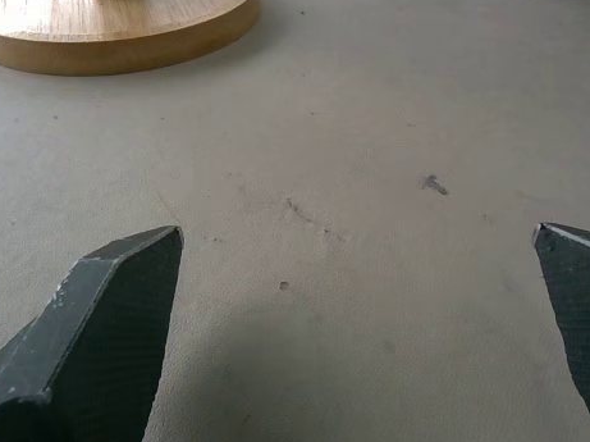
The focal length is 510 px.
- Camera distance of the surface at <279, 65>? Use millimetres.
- Looks like 201 millimetres.
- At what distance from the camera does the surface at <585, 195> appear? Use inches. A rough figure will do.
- It's about 6 inches away.
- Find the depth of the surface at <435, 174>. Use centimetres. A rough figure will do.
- Close to 15 centimetres.
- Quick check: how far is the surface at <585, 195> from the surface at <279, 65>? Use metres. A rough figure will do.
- Estimated: 0.12 metres.
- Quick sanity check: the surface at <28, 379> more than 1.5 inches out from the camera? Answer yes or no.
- Yes.
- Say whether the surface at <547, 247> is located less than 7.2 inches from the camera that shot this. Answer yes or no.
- Yes.
